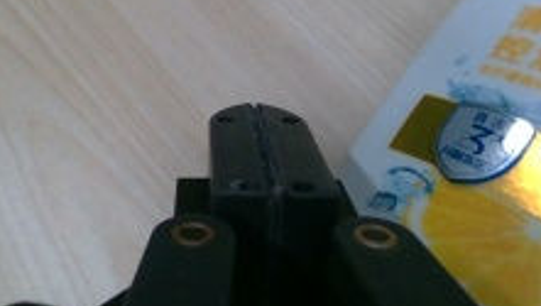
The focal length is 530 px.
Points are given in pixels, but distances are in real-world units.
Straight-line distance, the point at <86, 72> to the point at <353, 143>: 0.075 metres.
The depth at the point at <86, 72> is 0.143 metres.
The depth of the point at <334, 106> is 0.135 metres.
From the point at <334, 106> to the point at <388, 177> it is 0.022 metres.
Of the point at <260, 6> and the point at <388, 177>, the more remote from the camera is the point at <260, 6>.
